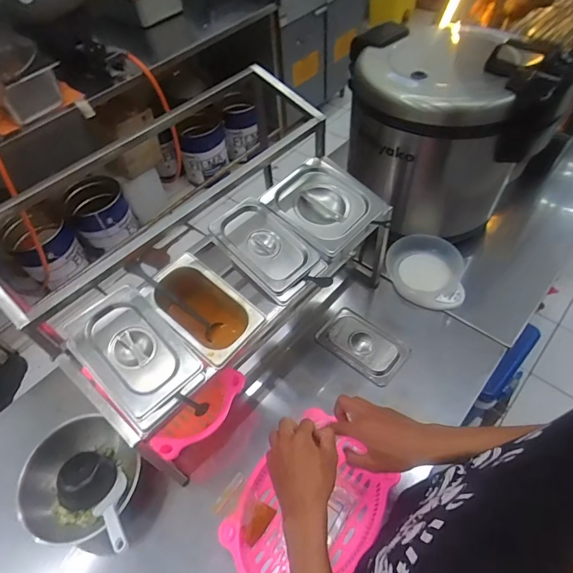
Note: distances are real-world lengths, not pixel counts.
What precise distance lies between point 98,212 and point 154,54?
936mm

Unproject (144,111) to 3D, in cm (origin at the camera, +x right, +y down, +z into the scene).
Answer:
(-68.4, -84.5, 197.0)

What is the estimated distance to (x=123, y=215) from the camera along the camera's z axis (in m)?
2.102

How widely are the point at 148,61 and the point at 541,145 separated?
2144mm

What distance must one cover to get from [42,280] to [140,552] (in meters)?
1.686

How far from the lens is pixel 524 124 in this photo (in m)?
0.718

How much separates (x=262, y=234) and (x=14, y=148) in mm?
1816

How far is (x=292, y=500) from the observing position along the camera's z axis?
477mm

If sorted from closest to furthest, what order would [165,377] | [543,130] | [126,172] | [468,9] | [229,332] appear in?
[165,377]
[229,332]
[543,130]
[468,9]
[126,172]

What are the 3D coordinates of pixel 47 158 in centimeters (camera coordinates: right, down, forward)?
(-115.5, -61.6, 197.2)

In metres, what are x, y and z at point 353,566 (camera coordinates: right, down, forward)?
(0.098, 0.413, 0.593)

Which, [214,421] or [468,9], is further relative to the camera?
[468,9]

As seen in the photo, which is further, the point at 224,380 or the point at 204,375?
the point at 224,380

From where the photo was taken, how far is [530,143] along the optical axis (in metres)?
0.761

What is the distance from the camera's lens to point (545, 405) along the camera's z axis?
156.5cm

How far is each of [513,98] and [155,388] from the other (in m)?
0.740

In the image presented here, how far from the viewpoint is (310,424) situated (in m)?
0.563

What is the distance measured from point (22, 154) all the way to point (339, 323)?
1855 millimetres

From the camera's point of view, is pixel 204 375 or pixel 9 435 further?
pixel 9 435

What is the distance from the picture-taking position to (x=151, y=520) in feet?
2.219

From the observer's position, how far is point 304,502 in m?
0.475

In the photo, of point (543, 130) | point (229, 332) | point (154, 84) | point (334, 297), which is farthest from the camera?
point (154, 84)

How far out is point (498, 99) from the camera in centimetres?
69.8
